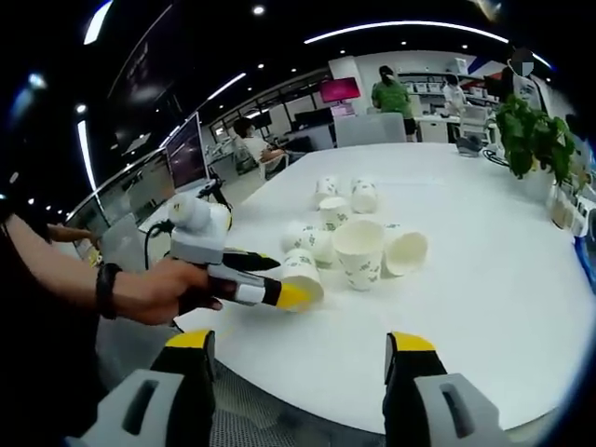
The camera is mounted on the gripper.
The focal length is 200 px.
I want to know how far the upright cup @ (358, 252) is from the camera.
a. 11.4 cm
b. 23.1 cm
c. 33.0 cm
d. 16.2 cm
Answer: b
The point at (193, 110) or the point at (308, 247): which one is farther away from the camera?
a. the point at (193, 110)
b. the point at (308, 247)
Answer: a
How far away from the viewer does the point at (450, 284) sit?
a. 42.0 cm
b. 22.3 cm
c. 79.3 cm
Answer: b
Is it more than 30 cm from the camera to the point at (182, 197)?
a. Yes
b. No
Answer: b
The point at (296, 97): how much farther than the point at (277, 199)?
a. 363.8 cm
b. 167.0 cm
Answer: a
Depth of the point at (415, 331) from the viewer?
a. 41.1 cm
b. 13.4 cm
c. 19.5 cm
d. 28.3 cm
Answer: c
